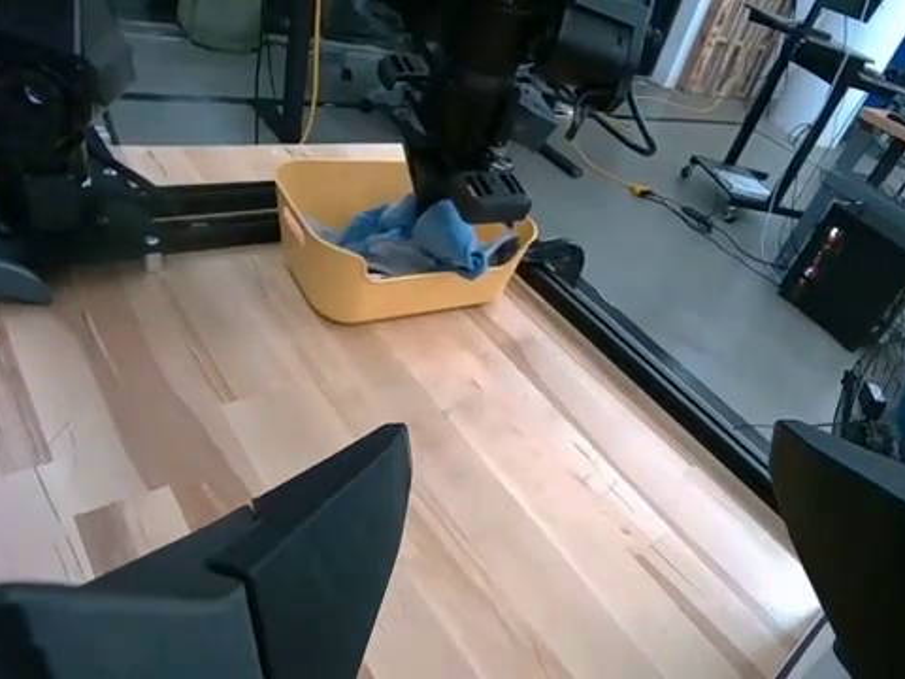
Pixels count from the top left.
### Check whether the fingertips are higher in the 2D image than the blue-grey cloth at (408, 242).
no

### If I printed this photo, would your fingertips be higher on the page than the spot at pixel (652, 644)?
yes

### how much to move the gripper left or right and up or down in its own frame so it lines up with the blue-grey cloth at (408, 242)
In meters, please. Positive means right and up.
[-0.129, -0.051]

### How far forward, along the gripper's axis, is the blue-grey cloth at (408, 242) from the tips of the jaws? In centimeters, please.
42.8

